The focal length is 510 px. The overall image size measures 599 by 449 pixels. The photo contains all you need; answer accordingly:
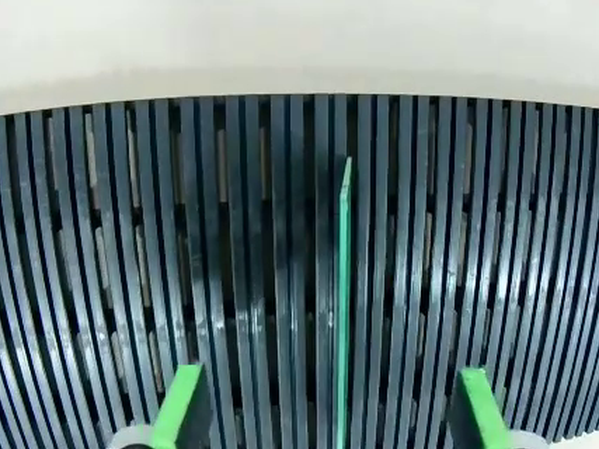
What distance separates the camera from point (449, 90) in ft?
0.665

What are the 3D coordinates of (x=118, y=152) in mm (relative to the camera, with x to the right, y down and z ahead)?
(-64, -26, 169)

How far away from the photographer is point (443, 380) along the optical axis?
0.211 meters

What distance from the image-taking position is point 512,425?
0.225m

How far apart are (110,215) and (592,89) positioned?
8.81 inches

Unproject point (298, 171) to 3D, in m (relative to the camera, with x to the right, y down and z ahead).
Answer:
(-0.001, -0.019, 0.179)

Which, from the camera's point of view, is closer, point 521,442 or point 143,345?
point 521,442

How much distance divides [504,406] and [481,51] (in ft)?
0.553

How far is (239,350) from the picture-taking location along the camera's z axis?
19.5 cm

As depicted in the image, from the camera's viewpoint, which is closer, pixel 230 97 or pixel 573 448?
pixel 230 97

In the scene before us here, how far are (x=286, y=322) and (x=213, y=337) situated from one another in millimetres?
30

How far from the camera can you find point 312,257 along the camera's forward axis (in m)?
0.191

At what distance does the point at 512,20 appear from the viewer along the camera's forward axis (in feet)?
0.649

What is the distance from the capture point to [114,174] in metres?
0.174

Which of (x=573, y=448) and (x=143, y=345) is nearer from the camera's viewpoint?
(x=143, y=345)

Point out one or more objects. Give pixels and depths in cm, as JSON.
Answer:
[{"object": "black rack", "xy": [84, 286], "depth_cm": 18.1}]

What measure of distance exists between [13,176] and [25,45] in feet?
0.181

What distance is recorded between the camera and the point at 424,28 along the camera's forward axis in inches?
7.67
